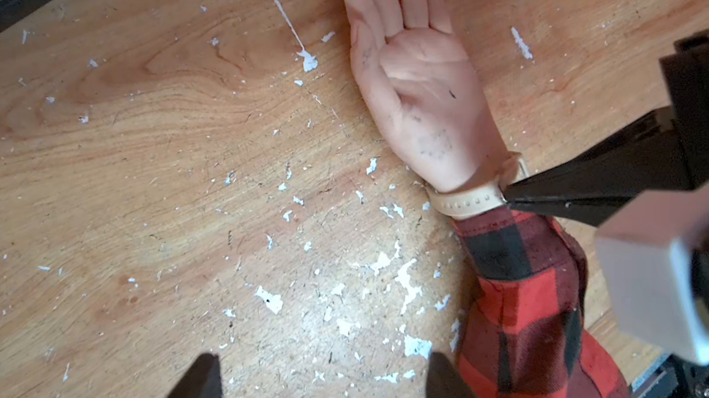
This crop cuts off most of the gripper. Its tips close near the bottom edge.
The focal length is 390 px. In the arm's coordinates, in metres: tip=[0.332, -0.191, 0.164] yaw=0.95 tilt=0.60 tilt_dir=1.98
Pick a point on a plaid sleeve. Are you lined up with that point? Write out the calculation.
Plaid sleeve: pixel (538, 369)
Spot straight below the gripper: (238, 249)
Gap right in the picture ~ 0.172 m
Gap up in the picture ~ -0.071 m
Picture right, in the arm's axes = (cos(yaw), sin(yaw)) = (cos(0.95), sin(0.95)) = (0.582, 0.813)
Picture up, in the arm's axes = (-sin(yaw), cos(yaw)) = (-0.813, 0.582)
Move = gap right * picture right + gap up * picture up = 0.172 * (0.582, 0.813) + (-0.071) * (-0.813, 0.582) = (0.158, 0.099) m
New position = tip + move = (0.332, -0.191) + (0.158, 0.099) = (0.490, -0.092) m
Distance to move = sqrt(0.158**2 + 0.099**2) = 0.186 m
Lined up (within 0.02 m)? 0.186 >= 0.02, so no
